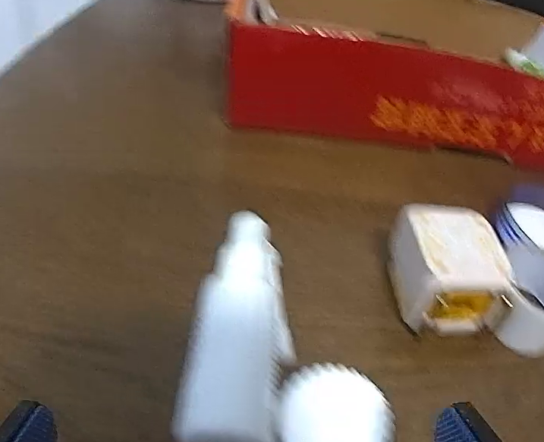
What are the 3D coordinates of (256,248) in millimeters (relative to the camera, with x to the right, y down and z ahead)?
(-6, 10, 178)

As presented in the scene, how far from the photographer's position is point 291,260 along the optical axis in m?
0.20

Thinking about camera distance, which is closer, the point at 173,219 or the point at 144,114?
the point at 173,219

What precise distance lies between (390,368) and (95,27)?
42.9 cm

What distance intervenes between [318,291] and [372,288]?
25 millimetres

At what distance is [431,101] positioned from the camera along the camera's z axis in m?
0.26

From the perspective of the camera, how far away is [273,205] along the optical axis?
0.23m

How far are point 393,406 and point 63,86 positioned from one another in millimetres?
314

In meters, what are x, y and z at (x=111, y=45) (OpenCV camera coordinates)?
(-0.141, -0.161, 0.386)

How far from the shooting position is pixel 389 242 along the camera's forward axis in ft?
0.72

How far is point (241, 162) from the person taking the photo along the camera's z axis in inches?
10.14

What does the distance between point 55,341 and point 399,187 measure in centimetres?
19.2

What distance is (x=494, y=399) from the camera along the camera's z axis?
15.9 centimetres

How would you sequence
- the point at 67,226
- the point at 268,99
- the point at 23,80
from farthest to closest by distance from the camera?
the point at 23,80
the point at 268,99
the point at 67,226

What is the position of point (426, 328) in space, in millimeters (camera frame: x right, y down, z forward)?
(62, 42, 177)

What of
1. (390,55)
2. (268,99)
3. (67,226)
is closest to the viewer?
(67,226)

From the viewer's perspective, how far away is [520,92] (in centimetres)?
25.1

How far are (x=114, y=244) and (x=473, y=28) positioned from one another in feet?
1.41

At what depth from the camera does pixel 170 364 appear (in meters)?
0.16

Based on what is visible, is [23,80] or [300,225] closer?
[300,225]

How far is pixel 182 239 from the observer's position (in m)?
0.21

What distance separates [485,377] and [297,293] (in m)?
0.09
